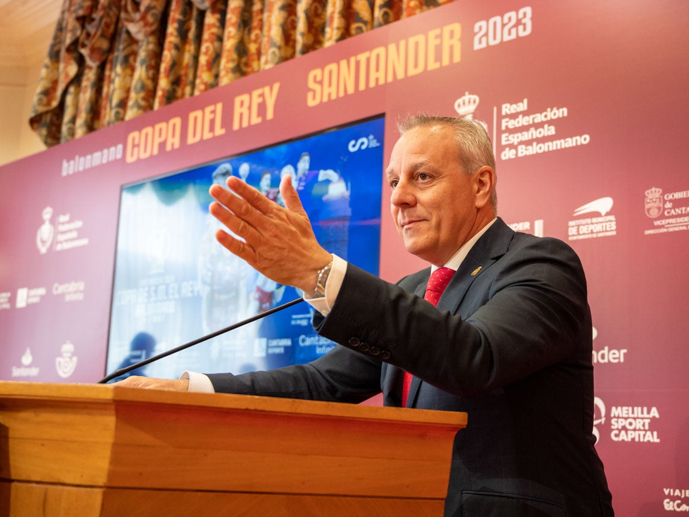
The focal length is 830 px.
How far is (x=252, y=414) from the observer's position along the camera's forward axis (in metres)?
1.13

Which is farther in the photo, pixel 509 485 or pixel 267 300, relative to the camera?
pixel 267 300

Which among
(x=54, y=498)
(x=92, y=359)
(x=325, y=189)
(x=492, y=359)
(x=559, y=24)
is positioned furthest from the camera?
(x=92, y=359)

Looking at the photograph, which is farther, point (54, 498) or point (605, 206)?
point (605, 206)

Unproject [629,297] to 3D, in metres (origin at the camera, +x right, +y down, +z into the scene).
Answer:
(0.86, 0.12, 2.51)

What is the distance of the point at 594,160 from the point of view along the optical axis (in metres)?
2.67

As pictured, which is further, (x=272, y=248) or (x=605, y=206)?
(x=605, y=206)

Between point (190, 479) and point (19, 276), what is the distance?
4778mm

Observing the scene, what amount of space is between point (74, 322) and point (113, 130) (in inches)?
46.3

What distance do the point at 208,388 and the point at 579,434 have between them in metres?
0.74

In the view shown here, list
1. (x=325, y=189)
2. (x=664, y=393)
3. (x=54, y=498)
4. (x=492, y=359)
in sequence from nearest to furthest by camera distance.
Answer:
(x=54, y=498) < (x=492, y=359) < (x=664, y=393) < (x=325, y=189)

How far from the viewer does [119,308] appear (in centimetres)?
458

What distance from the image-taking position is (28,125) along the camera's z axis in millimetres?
7085

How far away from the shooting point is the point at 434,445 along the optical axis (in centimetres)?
130

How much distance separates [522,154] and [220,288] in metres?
1.75

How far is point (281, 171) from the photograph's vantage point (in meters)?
3.84

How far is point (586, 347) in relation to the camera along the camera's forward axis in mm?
1608

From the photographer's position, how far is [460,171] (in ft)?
6.17

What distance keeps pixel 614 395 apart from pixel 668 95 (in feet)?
3.02

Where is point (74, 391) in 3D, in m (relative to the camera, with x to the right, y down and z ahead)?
(-0.34, 0.17, 1.02)

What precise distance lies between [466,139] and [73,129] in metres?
4.76

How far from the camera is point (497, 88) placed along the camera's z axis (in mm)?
3024

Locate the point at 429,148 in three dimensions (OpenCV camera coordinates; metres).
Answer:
(0.19, -0.25, 1.88)
